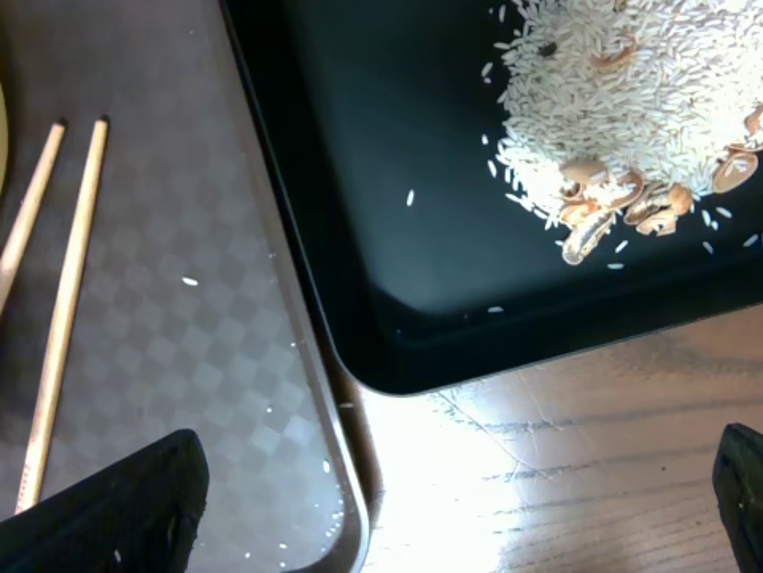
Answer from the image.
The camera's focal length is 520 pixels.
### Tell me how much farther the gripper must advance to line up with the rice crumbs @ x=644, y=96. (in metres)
0.149

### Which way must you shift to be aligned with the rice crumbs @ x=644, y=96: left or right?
right

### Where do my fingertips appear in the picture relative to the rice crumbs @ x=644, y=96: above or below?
below

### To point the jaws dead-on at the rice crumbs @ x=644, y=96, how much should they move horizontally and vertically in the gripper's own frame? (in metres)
0.078 to the right / 0.054 up

